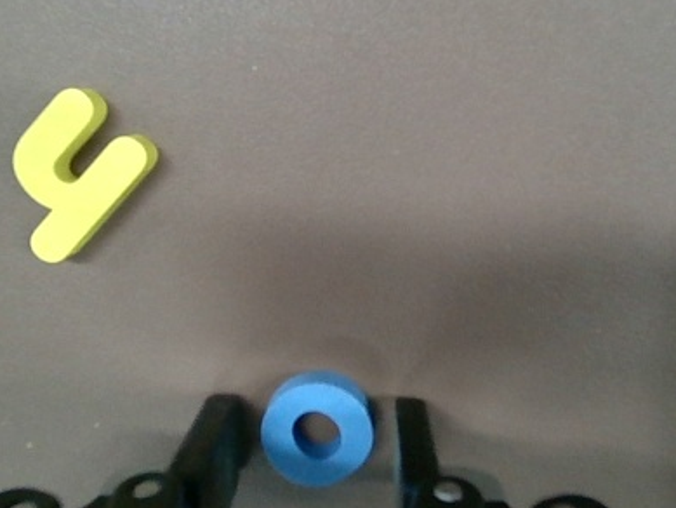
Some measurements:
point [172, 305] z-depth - 0.16 metres
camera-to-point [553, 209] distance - 0.15 metres
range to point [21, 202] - 0.15 metres
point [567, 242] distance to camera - 0.15 metres
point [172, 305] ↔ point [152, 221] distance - 0.02 metres
